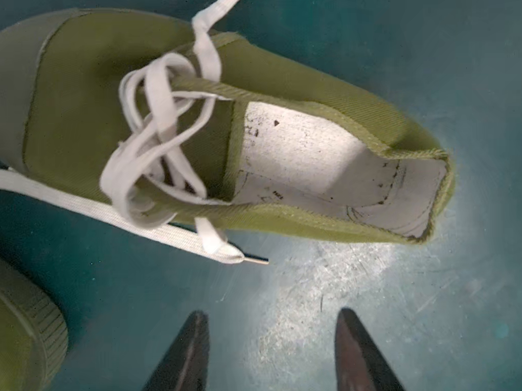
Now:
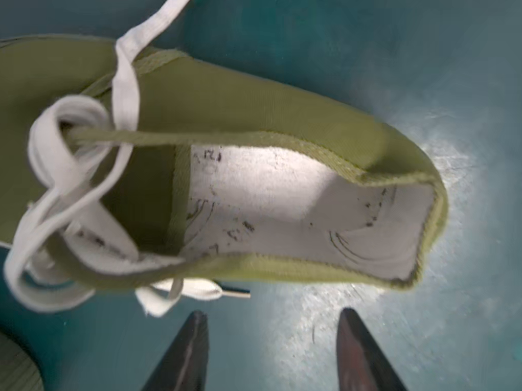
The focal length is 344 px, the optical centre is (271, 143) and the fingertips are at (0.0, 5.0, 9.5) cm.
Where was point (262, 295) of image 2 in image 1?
[279, 264]
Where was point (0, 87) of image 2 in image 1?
[82, 49]
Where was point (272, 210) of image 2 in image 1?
[299, 183]
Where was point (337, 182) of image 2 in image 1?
[359, 161]
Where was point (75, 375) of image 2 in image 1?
[96, 330]
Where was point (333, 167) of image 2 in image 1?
[363, 141]
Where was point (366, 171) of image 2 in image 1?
[391, 147]
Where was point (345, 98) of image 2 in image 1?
[370, 90]
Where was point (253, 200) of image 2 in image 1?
[283, 172]
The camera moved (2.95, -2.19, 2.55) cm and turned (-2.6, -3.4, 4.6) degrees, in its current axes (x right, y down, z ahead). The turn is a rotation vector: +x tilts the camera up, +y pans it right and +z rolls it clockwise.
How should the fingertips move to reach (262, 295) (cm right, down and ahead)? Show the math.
In image 1: (279, 264)
Lens distortion: small
Corrected for the turn = (279, 264) rotated by (2.6, 3.4, -4.6) degrees = (308, 245)
Parallax in y = 245 - 295 = -50 px
Pixels from centre = 245 - 143 = 102 px
Depth = (focal length × move down - pixels from centre × move ahead) / parallax = (344 × (-2.19) - 102 × 2.55) / (-50) = (-753.36 - 260.1) / (-50) = -1013.46 / (-50) = 20.3 cm
Right of the camera ≈ -0.5 cm
Down from the camera ≈ 8.4 cm
From the fingertips = (right, down, depth) - fingertips = (-0.5, 8.4, 20.3) - (0.0, 5.0, 9.5) = (-0.5, 3.4, 10.8) cm
Would closing now pinch that exact spot? no
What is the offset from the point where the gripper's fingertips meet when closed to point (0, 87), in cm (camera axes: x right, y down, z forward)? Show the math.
In image 1: (82, 49)
Lens distortion: small
Corrected for the turn = (82, 49) rotated by (2.6, 3.4, -4.6) degrees = (98, 50)
Parallax in x = 98 - 0 = 98 px
Pixels from centre = 98 - 271 = -173 px
Depth = (focal length × move right - pixels from centre × move ahead) / parallax = (344 × 2.95 - (-173) × 2.55) / 98 = (1014.8 - (-441.15)) / 98 = 1455.95 / 98 = 14.9 cm
Right of the camera ≈ -11.8 cm
Down from the camera ≈ -2.2 cm
From the fingertips = (right, down, depth) - fingertips = (-11.8, -2.2, 14.9) - (0.0, 5.0, 9.5) = (-11.8, -7.2, 5.4) cm
Would closing now pinch that exact spot? no
